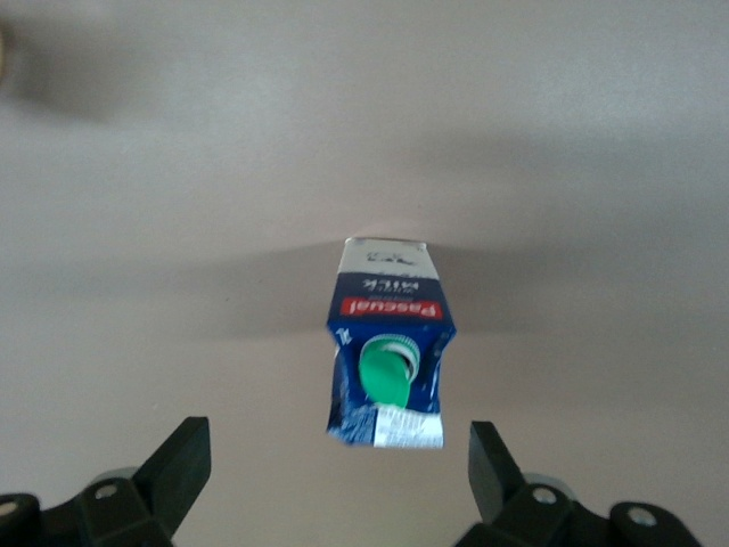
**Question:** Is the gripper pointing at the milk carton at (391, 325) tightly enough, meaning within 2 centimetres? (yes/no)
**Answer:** no

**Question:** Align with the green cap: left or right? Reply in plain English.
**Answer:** Should be right.

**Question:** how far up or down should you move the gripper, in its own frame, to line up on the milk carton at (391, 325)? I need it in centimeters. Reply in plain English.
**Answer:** Move 3.1 centimetres up.

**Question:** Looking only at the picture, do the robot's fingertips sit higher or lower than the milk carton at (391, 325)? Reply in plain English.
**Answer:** In the picture, the robot's fingertips appear lower than the milk carton at (391, 325).

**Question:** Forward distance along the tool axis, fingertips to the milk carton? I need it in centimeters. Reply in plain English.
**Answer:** 7.4 centimetres from the fingertips.

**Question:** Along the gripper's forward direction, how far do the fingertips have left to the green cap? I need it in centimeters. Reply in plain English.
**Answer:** 6.3 centimetres from the fingertips.

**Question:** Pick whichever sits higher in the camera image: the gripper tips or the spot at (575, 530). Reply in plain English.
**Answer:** In the camera image, the gripper tips appear higher than the spot at (575, 530).

